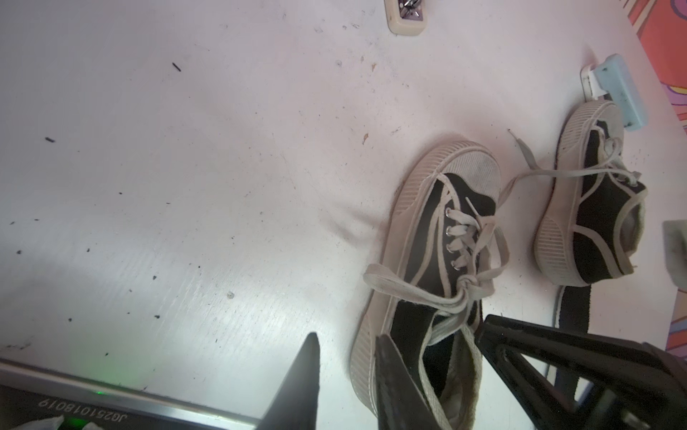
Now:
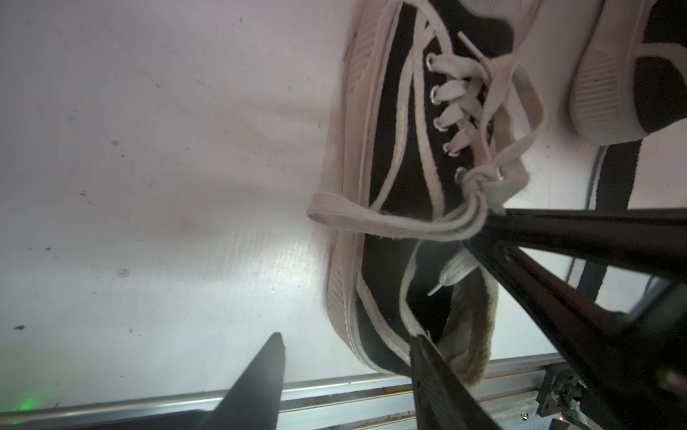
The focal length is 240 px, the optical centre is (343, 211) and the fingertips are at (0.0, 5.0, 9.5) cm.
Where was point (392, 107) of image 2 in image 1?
[424, 232]
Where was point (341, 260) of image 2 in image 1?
[372, 324]
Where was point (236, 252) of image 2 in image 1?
[301, 299]
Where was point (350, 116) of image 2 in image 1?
[395, 228]
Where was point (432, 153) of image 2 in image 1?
[445, 264]
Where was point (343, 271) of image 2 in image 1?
[373, 332]
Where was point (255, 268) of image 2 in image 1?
[309, 315]
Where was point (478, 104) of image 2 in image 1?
[472, 241]
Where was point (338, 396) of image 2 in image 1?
out of view
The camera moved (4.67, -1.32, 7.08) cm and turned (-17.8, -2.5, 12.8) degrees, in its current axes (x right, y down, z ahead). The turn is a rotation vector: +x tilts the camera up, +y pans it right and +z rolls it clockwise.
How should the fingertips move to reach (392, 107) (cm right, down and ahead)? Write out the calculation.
Same point in image 1: (424, 232)
Lens distortion: small
With the camera's turn undone = (424, 232) rotated by (17.8, 2.5, -12.8) degrees = (433, 136)
Shift in x = 433 - 392 = 41 px
Pixels from centre = 433 - 343 = 90 px
Depth = (focal length × move right - pixels from centre × move ahead) / shift = (240 × 4.67 - 90 × 7.08) / 41 = (1120.8 - 637.2) / 41 = 483.6 / 41 = 11.8 cm
Right of the camera ≈ 2.4 cm
Down from the camera ≈ -4.8 cm
From the fingertips = (right, down, depth) - fingertips = (2.4, -4.8, 11.8) - (0.0, 5.0, 9.5) = (2.4, -9.8, 2.3) cm
If I closed now, would that point be between the fingertips? no
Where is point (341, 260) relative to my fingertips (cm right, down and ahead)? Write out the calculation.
Same point in image 1: (372, 324)
Lens distortion: small
With the camera's turn undone = (372, 324) rotated by (17.8, 2.5, -12.8) degrees = (394, 234)
Shift in x = 394 - 341 = 53 px
Pixels from centre = 394 - 343 = 51 px
Depth = (focal length × move right - pixels from centre × move ahead) / shift = (240 × 4.67 - 51 × 7.08) / 53 = (1120.8 - 361.08) / 53 = 759.72 / 53 = 14.3 cm
Right of the camera ≈ -0.1 cm
Down from the camera ≈ 2.7 cm
From the fingertips = (right, down, depth) - fingertips = (-0.1, 2.7, 14.3) - (0.0, 5.0, 9.5) = (-0.1, -2.3, 4.8) cm
If I closed now, would that point be between the fingertips? no
